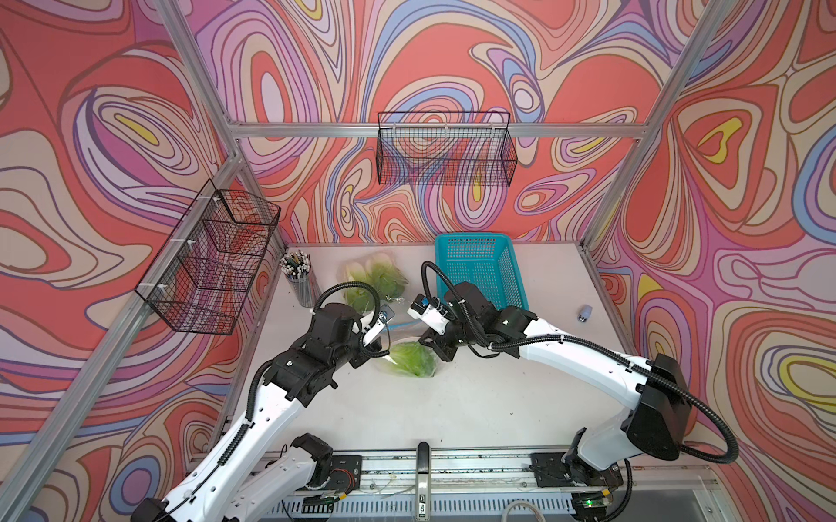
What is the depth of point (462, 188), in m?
1.093
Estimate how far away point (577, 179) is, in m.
1.061
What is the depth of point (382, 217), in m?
1.177
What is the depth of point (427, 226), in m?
1.214
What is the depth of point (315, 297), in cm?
103.0
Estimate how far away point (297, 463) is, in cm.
60.4
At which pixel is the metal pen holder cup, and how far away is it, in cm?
(295, 264), 95.5 cm
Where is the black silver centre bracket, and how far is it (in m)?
(423, 468), 0.709 m
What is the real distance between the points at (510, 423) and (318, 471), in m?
0.474
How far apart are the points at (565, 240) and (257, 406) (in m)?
1.192
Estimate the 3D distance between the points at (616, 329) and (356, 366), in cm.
83.5
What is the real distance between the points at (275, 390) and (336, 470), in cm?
39.1
